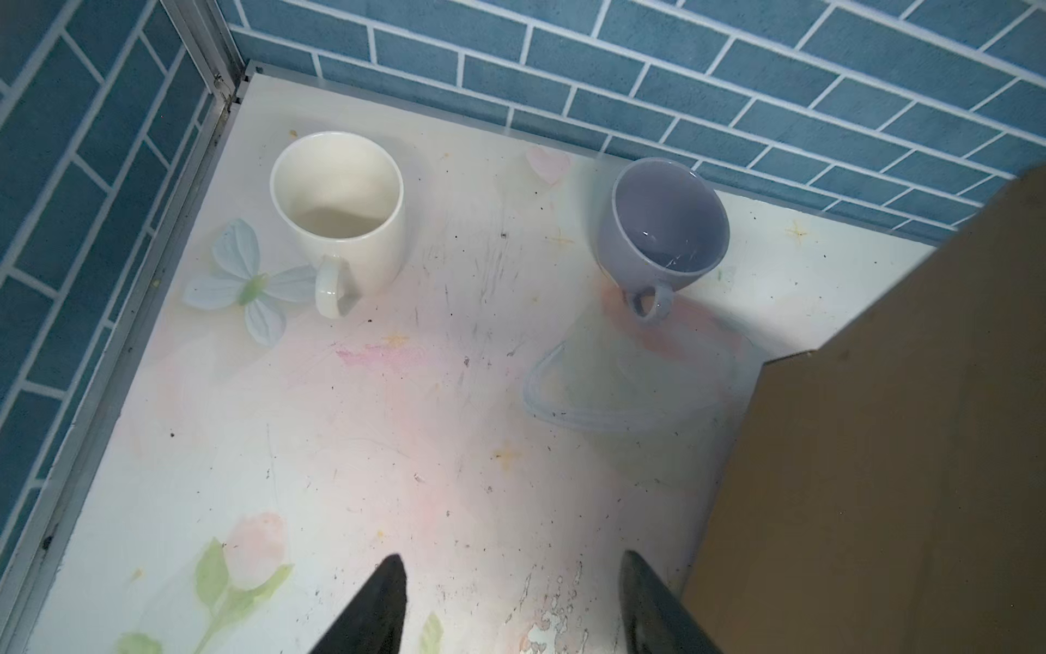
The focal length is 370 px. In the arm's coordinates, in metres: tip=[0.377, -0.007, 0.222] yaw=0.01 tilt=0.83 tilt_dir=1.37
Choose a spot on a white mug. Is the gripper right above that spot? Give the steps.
White mug: pixel (335, 180)
Going straight down, the gripper lands at: (444, 522)
Gap right in the picture: about -0.100 m
Gap up in the picture: about 0.234 m
Picture right, in the arm's axes = (cos(yaw), sin(yaw)) = (cos(0.01), sin(0.01)) = (1.000, 0.010)
Picture up, in the arm's axes = (-sin(yaw), cos(yaw)) = (-0.010, 1.000)
Move = gap right * picture right + gap up * picture up = -0.100 * (1.000, 0.010) + 0.234 * (-0.010, 1.000) = (-0.102, 0.233) m
Target = tip + move = (0.377, -0.007) + (-0.102, 0.233) = (0.275, 0.226) m
Length of the move = sqrt((-0.102)^2 + 0.233^2) = 0.254 m
Lined up (within 0.02 m)? 0.254 >= 0.02, so no
